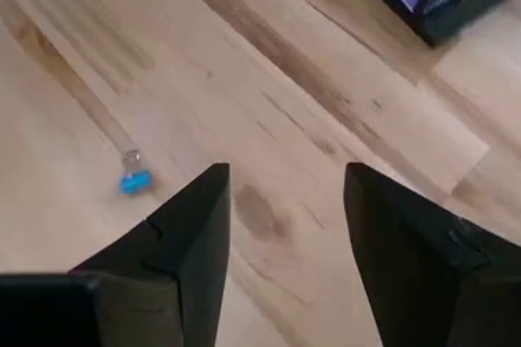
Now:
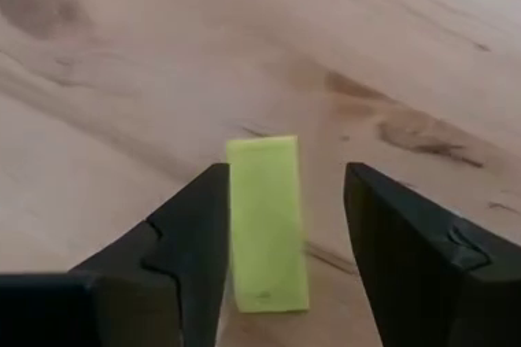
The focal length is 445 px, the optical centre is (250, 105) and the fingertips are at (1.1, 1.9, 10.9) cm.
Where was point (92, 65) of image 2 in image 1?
[282, 270]
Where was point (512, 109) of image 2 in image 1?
out of view
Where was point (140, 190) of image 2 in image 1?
out of view
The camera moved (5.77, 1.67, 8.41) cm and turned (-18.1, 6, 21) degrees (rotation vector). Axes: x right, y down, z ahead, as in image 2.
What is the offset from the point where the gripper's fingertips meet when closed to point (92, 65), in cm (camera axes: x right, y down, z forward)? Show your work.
In image 1: (282, 270)
Lens distortion: small
With the camera's turn undone = (282, 270) rotated by (18.1, -6, -21) degrees = (264, 112)
Disparity in x = 264 - 92 = 172 px
Pixels from centre = 264 - 250 = 14 px
Depth = (focal length * move right - pixels from centre * move ahead) / disparity = (445 * 5.77 - 14 * 8.41) / 172 = (2567.65 - 117.74) / 172 = 2449.91 / 172 = 14.2 cm
Right of the camera = (x - centre x) * depth / focal length = (92 - 250) * 14.2 / 445 = -5.0 cm
Down from the camera = (y - centre y) * depth / focal length = (65 - 105) * 14.2 / 445 = -1.3 cm
Offset = (right, down, depth) - fingertips = (-5.0, -1.3, 14.2) - (1.1, 1.9, 10.9) = (-6.1, -3.2, 3.3) cm
Between the fingers? no
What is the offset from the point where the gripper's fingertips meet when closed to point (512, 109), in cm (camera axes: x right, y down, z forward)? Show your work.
In image 1: out of view, so can't triangulate
Depth by eye ≈ 12.7 cm
Right of the camera = (x - centre x) * depth / focal length = (512 - 250) * 12.7 / 445 = 7.5 cm
Down from the camera = (y - centre y) * depth / focal length = (109 - 105) * 12.7 / 445 = 0.1 cm
Offset = (right, down, depth) - fingertips = (7.5, 0.1, 12.7) - (1.1, 1.9, 10.9) = (6.4, -1.8, 1.8) cm
Between the fingers? no
